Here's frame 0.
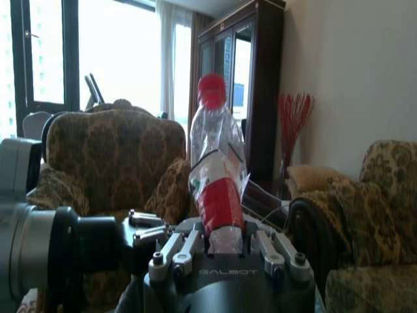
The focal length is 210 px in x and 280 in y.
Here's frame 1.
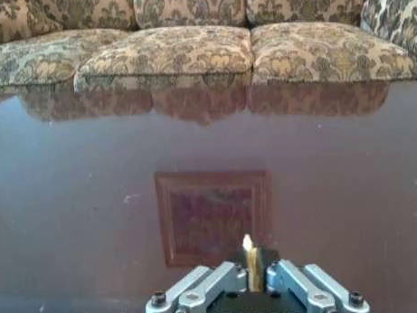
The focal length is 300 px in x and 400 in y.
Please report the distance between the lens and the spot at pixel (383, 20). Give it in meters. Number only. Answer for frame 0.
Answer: 1.73
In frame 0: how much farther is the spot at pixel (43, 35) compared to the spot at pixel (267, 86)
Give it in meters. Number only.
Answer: 0.44
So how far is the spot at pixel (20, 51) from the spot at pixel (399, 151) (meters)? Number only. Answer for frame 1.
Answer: 1.18
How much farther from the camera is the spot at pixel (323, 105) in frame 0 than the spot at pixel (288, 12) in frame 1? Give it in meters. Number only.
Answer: 0.84
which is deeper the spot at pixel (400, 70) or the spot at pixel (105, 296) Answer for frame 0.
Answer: spot at pixel (400, 70)
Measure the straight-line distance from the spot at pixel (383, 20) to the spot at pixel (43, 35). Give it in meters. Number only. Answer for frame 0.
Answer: 4.06
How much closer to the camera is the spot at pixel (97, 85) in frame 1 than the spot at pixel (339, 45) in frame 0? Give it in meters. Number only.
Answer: 1.10
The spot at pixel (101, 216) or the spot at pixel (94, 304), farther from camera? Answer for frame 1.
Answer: spot at pixel (101, 216)
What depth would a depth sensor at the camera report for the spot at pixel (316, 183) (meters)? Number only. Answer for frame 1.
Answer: 0.32
